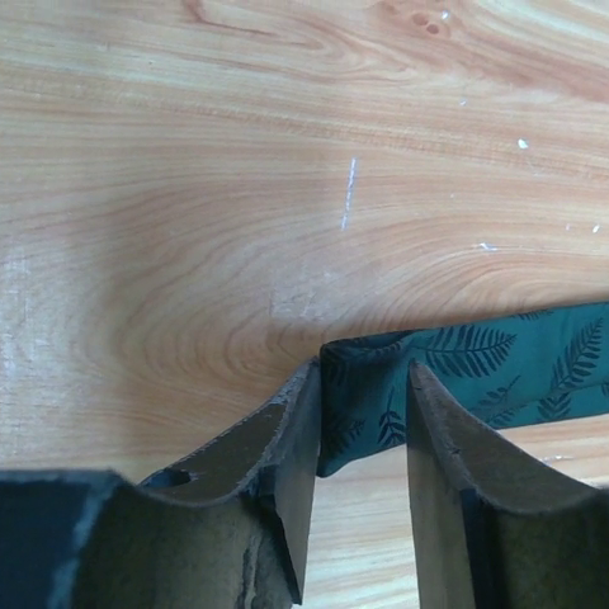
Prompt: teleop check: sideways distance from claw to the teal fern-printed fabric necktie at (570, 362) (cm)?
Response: 7.7 centimetres right

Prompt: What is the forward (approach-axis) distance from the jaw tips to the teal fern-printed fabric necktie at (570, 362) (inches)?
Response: Approx. 1.3 inches

